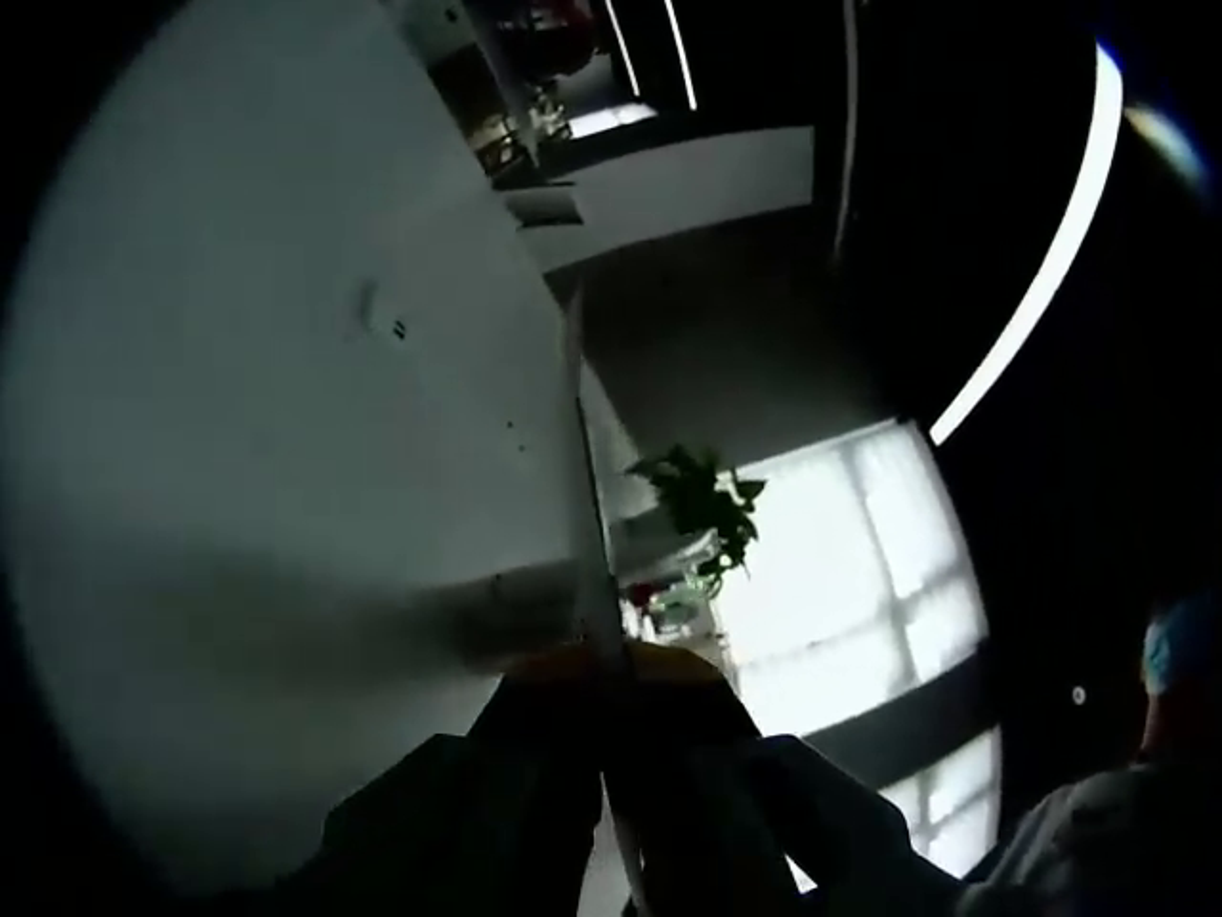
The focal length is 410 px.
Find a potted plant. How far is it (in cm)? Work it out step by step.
Position in the image: (701, 497)
Edge pixels: (675, 446), (746, 550)
Size in pixels = √((746 − 675)² + (550 − 446)²) = 126 px
True size ≈ 34.1 cm
Depth = focal length × true size / size in pixels = 410 × 34.1 / 126 = 111.0 cm
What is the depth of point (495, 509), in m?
0.364
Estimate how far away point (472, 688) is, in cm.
23.3
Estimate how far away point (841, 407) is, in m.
2.512
